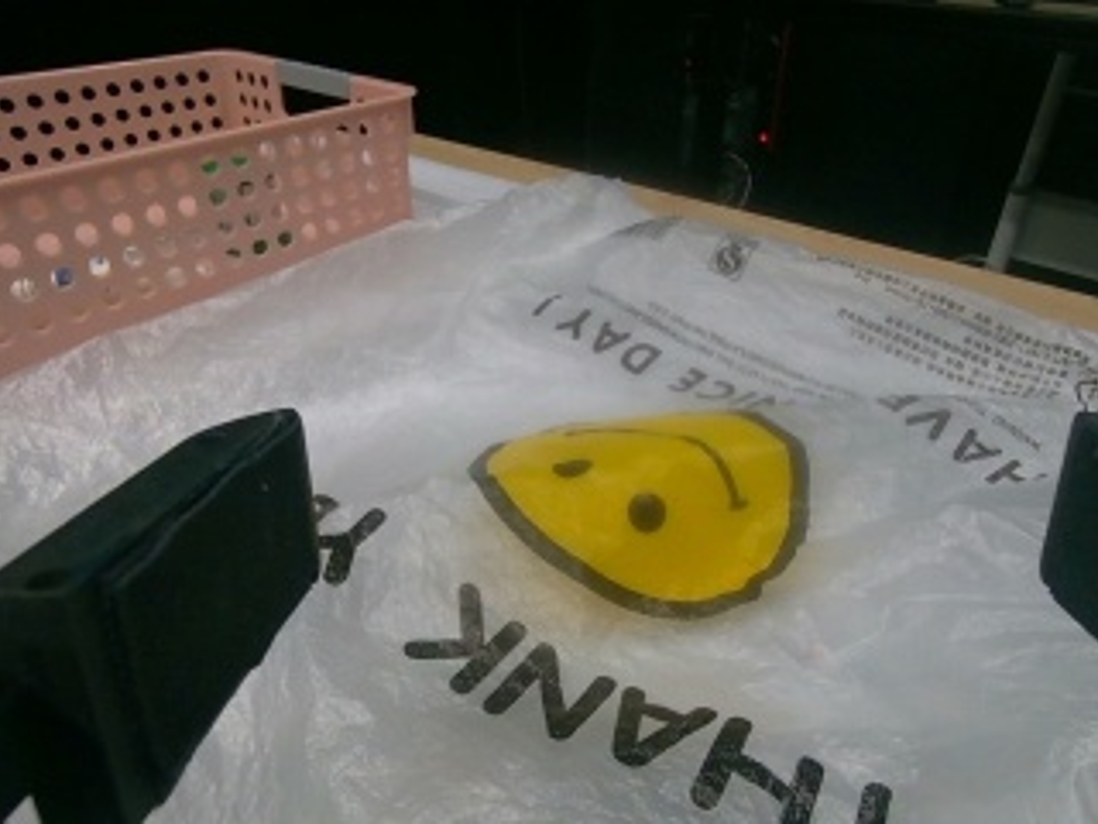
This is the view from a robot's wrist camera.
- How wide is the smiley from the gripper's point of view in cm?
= 9.4
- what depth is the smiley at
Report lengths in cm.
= 22.6
